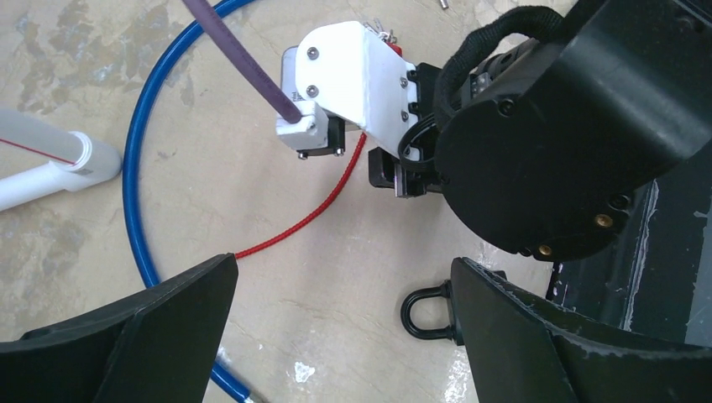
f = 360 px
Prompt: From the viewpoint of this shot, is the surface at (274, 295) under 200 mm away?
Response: no

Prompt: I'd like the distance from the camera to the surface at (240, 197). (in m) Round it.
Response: 0.33 m

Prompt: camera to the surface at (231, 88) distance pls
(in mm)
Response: 346 mm

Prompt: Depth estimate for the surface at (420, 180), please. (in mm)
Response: 196 mm

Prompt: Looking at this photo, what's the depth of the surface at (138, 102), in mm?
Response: 334 mm

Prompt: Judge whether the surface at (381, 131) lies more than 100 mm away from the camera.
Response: yes

